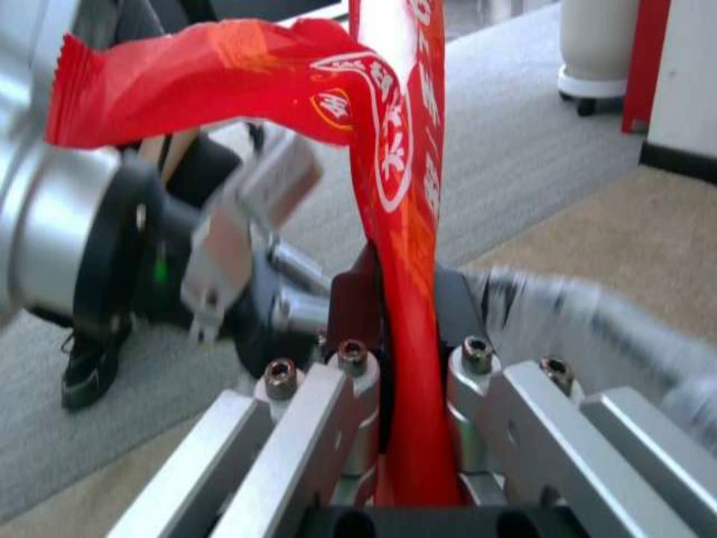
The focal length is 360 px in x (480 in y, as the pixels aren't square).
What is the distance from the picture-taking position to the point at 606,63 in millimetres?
1281

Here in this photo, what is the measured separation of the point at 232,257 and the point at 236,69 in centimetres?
8.7

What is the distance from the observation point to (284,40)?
10.8cm

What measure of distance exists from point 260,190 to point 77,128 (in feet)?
0.244

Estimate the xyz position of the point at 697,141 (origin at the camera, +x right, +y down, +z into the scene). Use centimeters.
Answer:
(86.4, -24.2, 92.1)

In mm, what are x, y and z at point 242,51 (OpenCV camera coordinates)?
(-35, -48, 107)

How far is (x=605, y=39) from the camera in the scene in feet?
4.084

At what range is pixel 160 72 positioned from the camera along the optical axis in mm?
111

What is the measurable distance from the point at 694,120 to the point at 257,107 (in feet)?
3.985

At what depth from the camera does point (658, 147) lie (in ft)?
3.289

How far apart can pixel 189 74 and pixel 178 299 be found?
0.094m

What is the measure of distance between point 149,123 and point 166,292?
0.259ft

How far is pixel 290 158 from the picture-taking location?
18.1 cm

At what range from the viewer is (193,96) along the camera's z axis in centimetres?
11.1

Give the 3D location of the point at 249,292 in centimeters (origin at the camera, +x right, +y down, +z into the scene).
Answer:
(-5.7, 1.0, 18.6)

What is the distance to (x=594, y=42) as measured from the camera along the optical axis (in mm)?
1271

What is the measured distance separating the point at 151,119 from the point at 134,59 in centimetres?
1.5

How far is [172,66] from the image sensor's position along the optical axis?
110 millimetres
